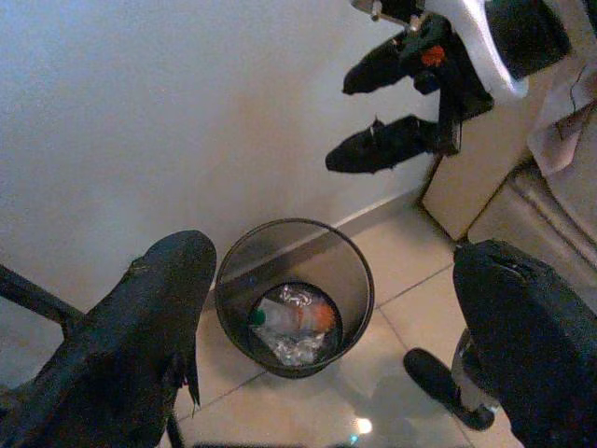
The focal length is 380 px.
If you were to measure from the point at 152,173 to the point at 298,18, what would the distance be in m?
0.247

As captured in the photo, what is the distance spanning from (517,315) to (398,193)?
0.864m

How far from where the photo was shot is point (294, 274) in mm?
870

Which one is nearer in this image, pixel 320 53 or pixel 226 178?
pixel 320 53

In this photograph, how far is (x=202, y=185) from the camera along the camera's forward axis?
531 millimetres

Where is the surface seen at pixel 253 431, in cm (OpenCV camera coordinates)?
(-9.6, 40.9, 74.5)

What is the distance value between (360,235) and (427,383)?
0.360 m

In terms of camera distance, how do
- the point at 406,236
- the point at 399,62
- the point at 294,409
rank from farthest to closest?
the point at 406,236 → the point at 294,409 → the point at 399,62

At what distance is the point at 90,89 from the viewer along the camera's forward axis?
1.149 feet

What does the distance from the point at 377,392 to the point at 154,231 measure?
0.554 m

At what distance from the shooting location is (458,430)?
75.6 cm

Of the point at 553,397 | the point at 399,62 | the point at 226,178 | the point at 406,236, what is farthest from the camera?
the point at 406,236

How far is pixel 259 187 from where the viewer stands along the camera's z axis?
23.82 inches

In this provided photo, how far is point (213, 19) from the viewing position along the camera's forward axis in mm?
359

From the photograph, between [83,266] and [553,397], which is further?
[83,266]

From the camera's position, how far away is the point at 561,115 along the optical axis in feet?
1.822

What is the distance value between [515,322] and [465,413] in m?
0.819

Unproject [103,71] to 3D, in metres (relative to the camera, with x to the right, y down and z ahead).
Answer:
(-0.181, -0.139, 0.344)

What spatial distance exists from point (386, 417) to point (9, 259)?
0.702 metres

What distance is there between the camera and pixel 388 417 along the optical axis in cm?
76.7

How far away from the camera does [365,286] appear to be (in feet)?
2.198

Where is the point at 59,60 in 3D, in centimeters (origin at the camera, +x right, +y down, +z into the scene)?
(-20.4, -13.7, 31.8)
